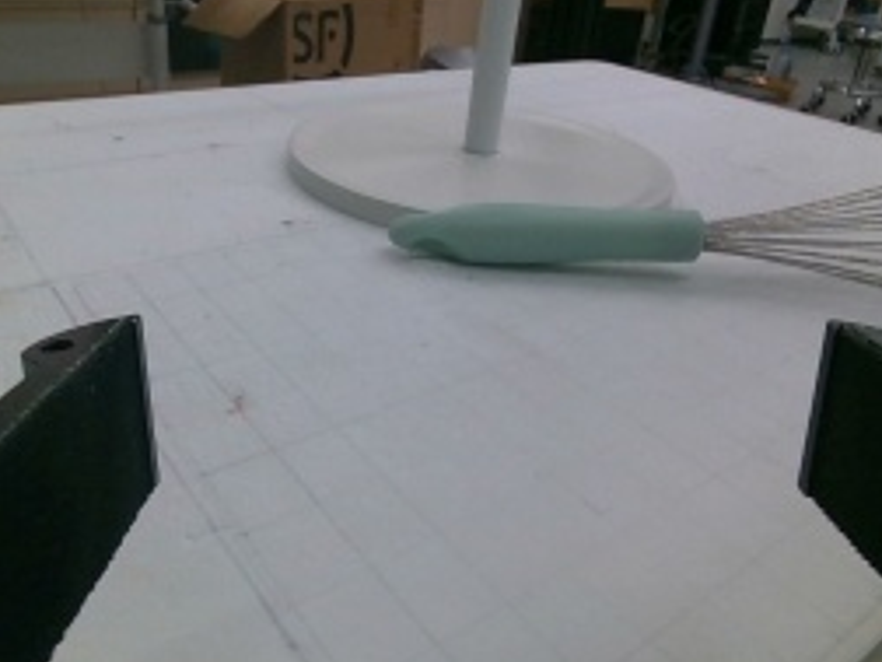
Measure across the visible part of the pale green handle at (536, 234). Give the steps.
Physical size ~ 12.8 cm
Edge pixels: (390, 234), (701, 234)
Apparent size = 701 - 390 = 311 px
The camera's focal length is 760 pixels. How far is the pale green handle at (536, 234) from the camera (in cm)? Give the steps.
Depth = focal length * physical size / apparent size = 760 * 12.8 / 311 = 31.3 cm
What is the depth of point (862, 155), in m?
0.544
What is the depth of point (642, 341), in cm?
27.7
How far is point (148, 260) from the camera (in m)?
0.302
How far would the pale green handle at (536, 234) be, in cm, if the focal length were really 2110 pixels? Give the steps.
Depth = focal length * physical size / apparent size = 2110 * 12.8 / 311 = 86.8 cm
